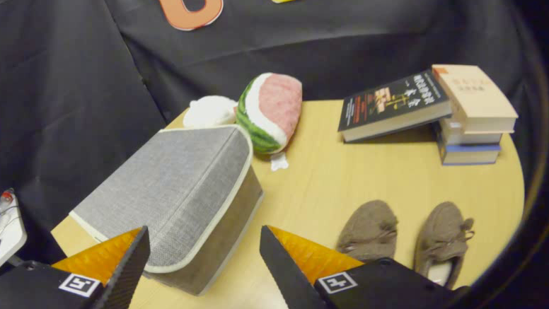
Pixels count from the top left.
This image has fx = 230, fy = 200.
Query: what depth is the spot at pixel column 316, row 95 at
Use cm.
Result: 80.9 cm
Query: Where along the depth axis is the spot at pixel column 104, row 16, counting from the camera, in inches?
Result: 25.4 in
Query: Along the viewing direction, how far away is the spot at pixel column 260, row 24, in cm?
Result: 66.7 cm
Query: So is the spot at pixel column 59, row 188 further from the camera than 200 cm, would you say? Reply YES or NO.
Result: NO
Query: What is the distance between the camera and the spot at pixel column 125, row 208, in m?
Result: 0.234 m
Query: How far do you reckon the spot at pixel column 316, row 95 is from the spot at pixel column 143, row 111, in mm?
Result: 815 mm
